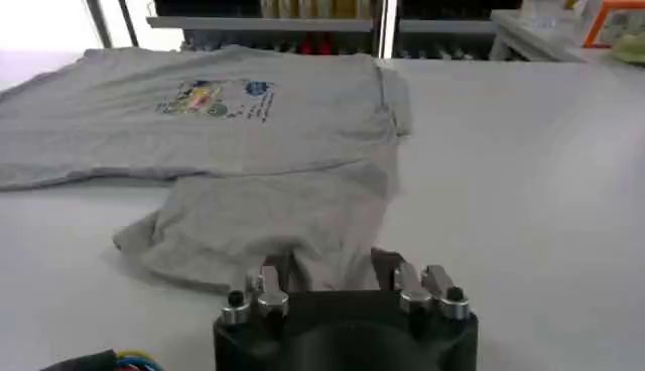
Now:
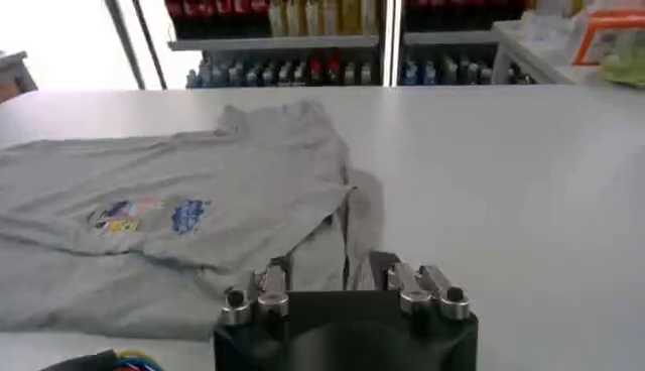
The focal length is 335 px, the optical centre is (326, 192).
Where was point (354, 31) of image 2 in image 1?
[348, 15]
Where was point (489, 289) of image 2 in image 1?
[554, 258]
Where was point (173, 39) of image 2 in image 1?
[153, 15]
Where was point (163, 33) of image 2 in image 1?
[143, 10]
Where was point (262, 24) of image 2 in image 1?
[251, 4]
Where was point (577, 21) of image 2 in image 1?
[588, 2]
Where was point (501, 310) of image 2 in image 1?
[574, 281]
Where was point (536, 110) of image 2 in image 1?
[556, 84]
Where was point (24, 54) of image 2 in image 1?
out of view
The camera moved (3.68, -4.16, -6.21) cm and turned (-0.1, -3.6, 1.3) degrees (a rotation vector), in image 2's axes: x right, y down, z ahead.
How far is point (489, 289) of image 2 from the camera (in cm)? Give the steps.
Same point in image 1: (554, 258)
Lens distortion: small
Corrected for the turn = (554, 258) rotated by (0.1, 3.6, -1.3) degrees = (588, 255)
Disparity in x = 588 - 489 = 99 px
Pixels from centre = 588 - 326 = 262 px
Depth = (focal length · move right - pixels from centre · move ahead) / disparity = (335 · 3.68 - 262 · (-6.21)) / 99 = (1232.8 - (-1627.02)) / 99 = 2859.82 / 99 = 28.9 cm
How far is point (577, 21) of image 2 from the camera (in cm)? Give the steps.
Same point in image 1: (588, 2)
Lens distortion: small
Corrected for the turn = (588, 2) rotated by (0.1, 3.6, -1.3) degrees = (619, -15)
Disparity in x = 619 - 577 = 42 px
Pixels from centre = 619 - 326 = 293 px
Depth = (focal length · move right - pixels from centre · move ahead) / disparity = (335 · 3.68 - 293 · (-6.21)) / 42 = (1232.8 - (-1819.53)) / 42 = 3052.33 / 42 = 72.7 cm
